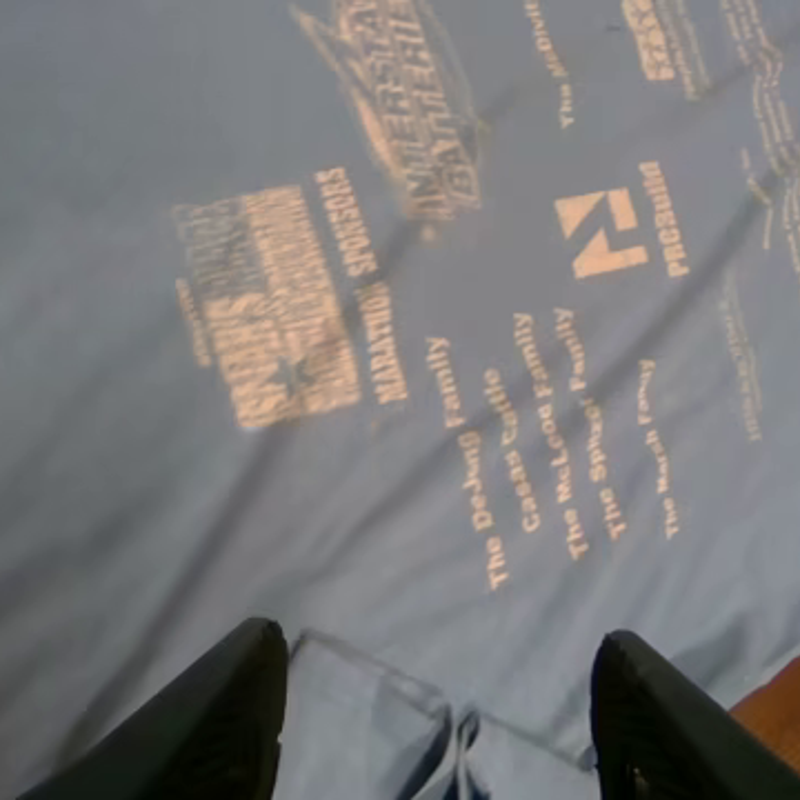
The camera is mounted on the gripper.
<question>How far ahead of your fingertips is the fabric located at (458,334), counting only the way the gripper faces?
Options: 0.102 m | 0.213 m</question>
<answer>0.213 m</answer>
<question>how far left-right is the fabric located at (458,334) relative to the hand</question>
<answer>0.006 m right</answer>
